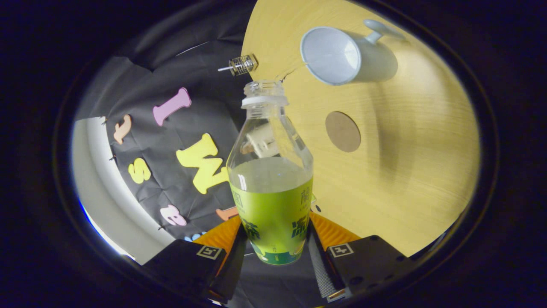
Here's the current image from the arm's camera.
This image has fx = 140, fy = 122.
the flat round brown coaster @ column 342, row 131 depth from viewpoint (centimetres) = 30.4
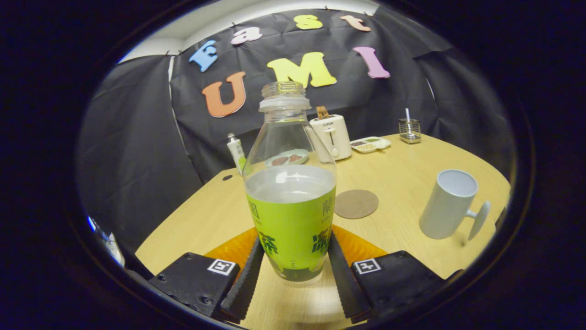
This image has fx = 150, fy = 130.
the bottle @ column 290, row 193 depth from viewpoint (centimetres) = 8.3
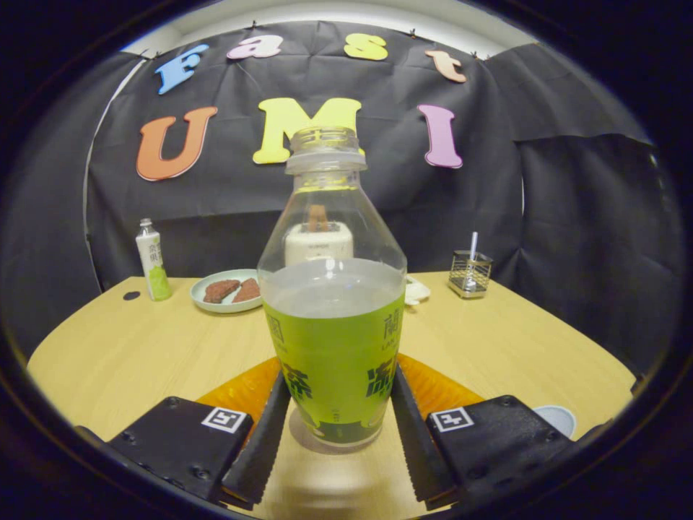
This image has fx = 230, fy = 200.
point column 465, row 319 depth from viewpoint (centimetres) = 39.4
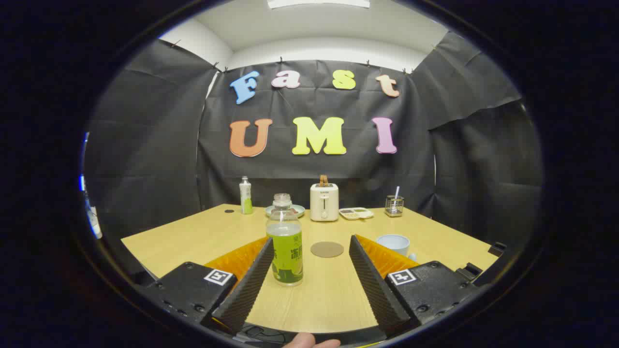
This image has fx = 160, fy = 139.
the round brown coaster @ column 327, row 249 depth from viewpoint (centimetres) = 38.3
